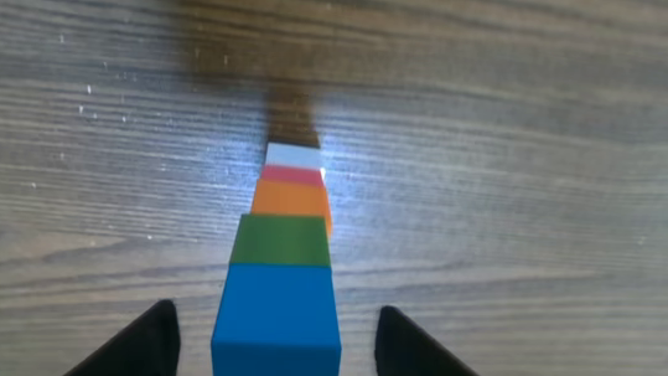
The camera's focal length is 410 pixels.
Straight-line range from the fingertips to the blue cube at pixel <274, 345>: 1.6 cm.
